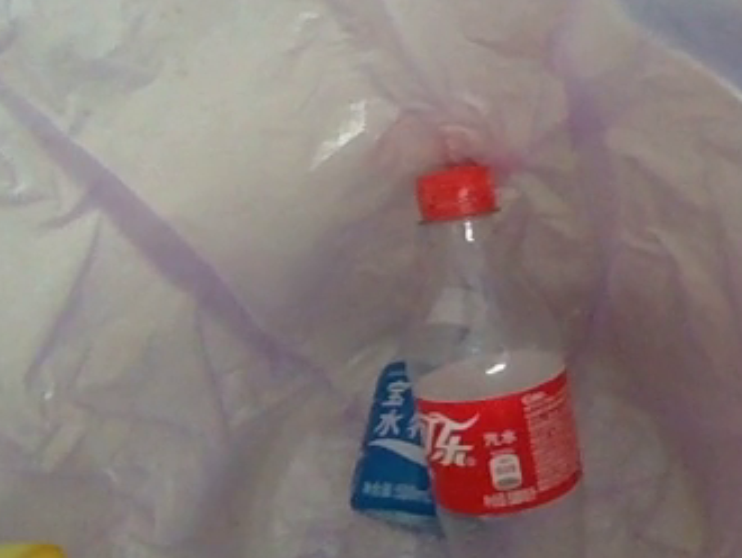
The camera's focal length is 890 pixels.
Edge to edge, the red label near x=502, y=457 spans 58 millimeters.
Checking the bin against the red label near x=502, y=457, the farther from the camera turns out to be the red label.
